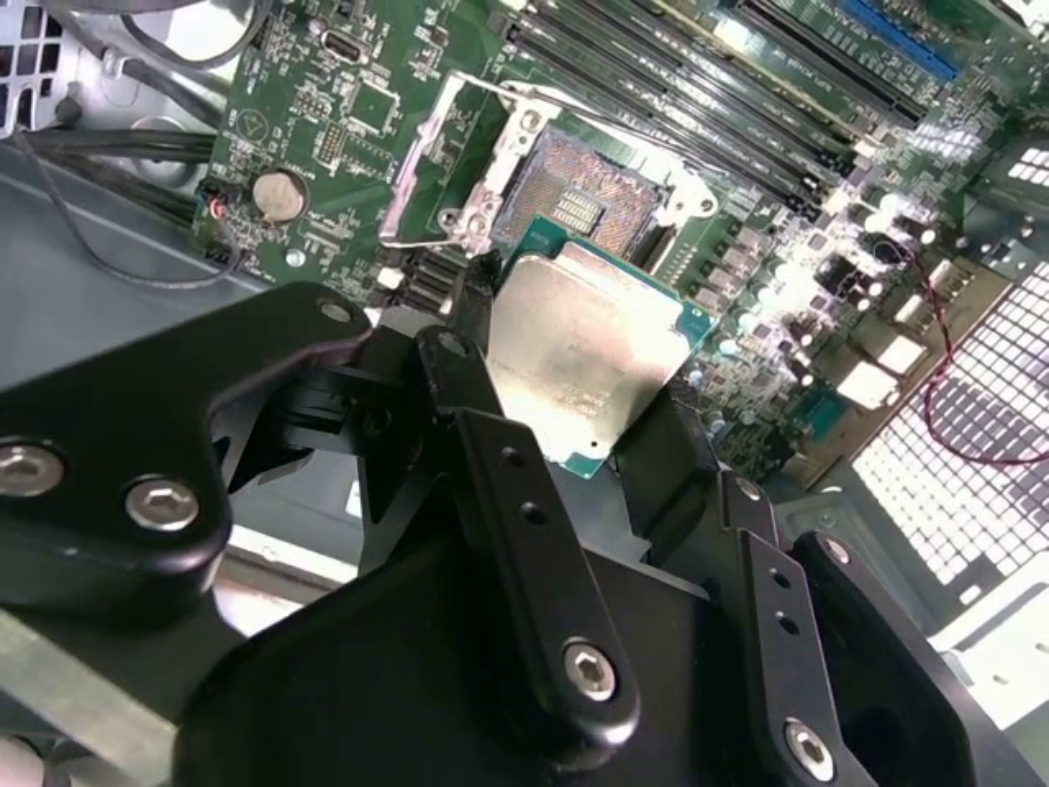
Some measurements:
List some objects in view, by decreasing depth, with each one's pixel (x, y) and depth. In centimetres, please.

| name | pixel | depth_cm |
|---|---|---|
| black cable | [177, 209] | 28.3 |
| thin red wire | [944, 368] | 27.2 |
| black cable | [151, 153] | 26.7 |
| green motherboard | [779, 168] | 26.5 |
| black cable | [136, 69] | 25.6 |
| black cable | [176, 59] | 25.5 |
| black cable | [49, 136] | 25.5 |
| black cable | [49, 184] | 24.5 |

